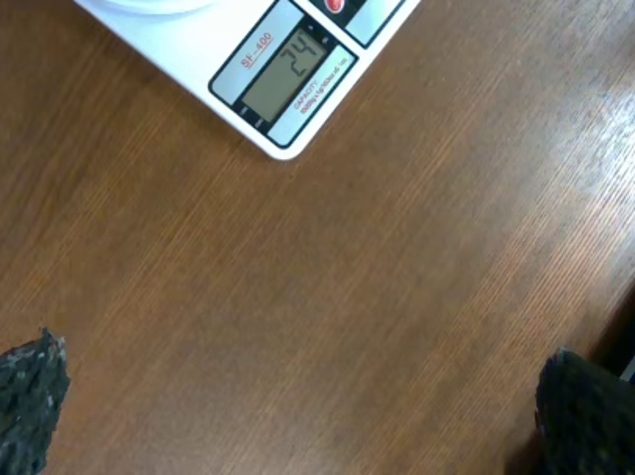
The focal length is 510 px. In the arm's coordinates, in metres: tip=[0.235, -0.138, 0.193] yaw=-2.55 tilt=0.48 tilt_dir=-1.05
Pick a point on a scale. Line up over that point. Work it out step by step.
Scale: pixel (310, 53)
Spot straight below the gripper: (295, 260)
Error right in the picture ≈ 0.006 m
Error up in the picture ≈ 0.116 m
Picture right, in the arm's axes = (cos(yaw), sin(yaw)) = (cos(-2.55), sin(-2.55)) = (-0.830, -0.558)
Picture up, in the arm's axes = (-sin(yaw), cos(yaw)) = (0.558, -0.830)
Move = error right * picture right + error up * picture up = 0.006 * (-0.830, -0.558) + 0.116 * (0.558, -0.830) = (0.060, -0.100) m
New position = tip + move = (0.235, -0.138) + (0.060, -0.100) = (0.295, -0.238) m
Length of the move = sqrt(0.060^2 + (-0.100)^2) = 0.117 m
Lined up before moving (within 0.02 m)? 0.117 >= 0.02, so no
